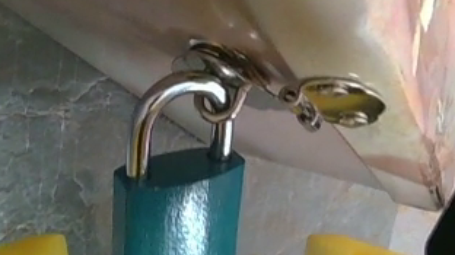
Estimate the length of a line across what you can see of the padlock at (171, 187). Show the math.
Physical span: about 2.6 cm
Endpoints: (113, 185), (240, 190)
Apparent span = sqrt((240 - 113)^2 + (190 - 185)^2) = 127 px
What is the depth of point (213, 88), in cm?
10.4
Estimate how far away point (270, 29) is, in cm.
8.3
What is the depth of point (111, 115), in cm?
16.8
